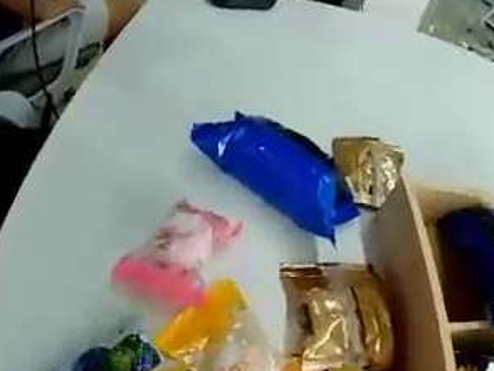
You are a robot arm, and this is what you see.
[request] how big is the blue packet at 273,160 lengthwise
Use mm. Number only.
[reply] 107
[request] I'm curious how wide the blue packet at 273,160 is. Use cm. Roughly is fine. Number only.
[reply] 5
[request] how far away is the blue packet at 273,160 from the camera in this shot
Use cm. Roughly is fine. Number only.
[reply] 21
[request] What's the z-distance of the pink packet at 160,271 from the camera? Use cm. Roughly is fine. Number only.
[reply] 18
